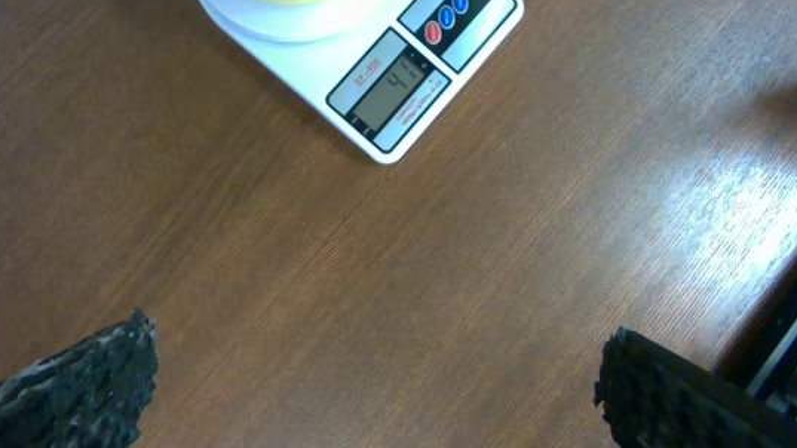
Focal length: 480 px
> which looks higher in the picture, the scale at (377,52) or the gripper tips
the scale at (377,52)
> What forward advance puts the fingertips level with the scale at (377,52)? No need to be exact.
25 centimeters
